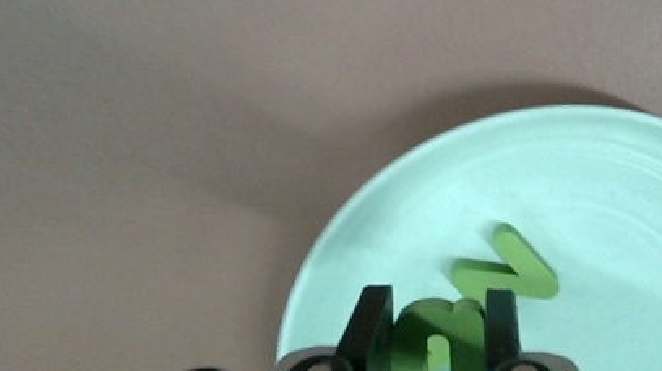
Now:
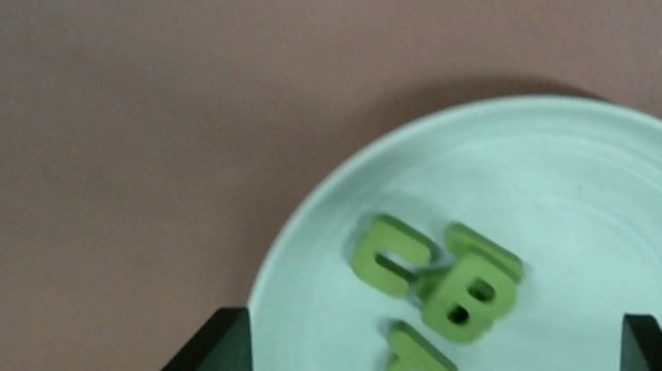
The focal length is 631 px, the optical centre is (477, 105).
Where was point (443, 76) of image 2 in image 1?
[484, 81]
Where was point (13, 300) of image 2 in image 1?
[53, 284]
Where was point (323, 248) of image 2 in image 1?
[361, 245]
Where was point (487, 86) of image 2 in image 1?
[527, 92]
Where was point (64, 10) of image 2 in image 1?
[114, 2]
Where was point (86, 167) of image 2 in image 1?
[130, 157]
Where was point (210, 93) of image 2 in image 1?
[254, 88]
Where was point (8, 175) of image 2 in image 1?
[53, 162]
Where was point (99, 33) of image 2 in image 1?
[148, 26]
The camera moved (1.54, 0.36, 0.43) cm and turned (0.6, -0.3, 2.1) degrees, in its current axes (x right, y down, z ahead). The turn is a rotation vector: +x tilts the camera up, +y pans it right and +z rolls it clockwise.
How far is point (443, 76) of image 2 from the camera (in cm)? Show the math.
Match in image 1: (484, 81)
Lens distortion: small
Corrected for the turn = (484, 81) rotated by (-0.6, 0.3, -2.1) degrees = (487, 87)
Shift in x = 487 − 443 = 44 px
Pixels from centre = 487 − 477 = 10 px
Depth = (focal length × move right − pixels from centre × move ahead) ÷ shift = (631 × 1.54 − 10 × 0.43) ÷ 44 = (971.74 − 4.3) ÷ 44 = 967.44 ÷ 44 = 22.0 cm
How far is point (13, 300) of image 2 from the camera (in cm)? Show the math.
Match in image 1: (53, 284)
Lens distortion: small
Corrected for the turn = (53, 284) rotated by (-0.6, 0.3, -2.1) degrees = (63, 306)
Shift in x = 63 − 13 = 50 px
Pixels from centre = 63 − 477 = -414 px
Depth = (focal length × move right − pixels from centre × move ahead) ÷ shift = (631 × 1.54 − (-414) × 0.43) ÷ 50 = (971.74 − (-178.02)) ÷ 50 = 1149.76 ÷ 50 = 23.0 cm
